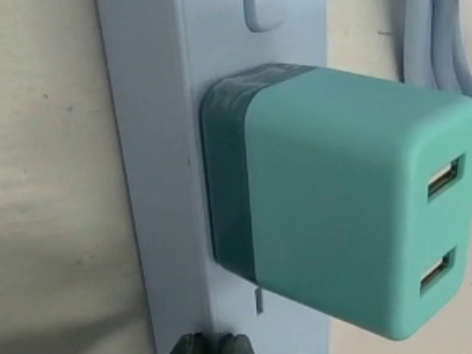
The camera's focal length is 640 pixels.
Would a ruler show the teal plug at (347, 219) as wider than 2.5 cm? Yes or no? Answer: Yes.
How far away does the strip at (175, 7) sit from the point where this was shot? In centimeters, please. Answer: 10.9 cm.
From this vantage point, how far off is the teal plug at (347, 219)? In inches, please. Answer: 4.0 in.
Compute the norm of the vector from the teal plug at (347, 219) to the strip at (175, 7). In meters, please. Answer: 0.047 m.
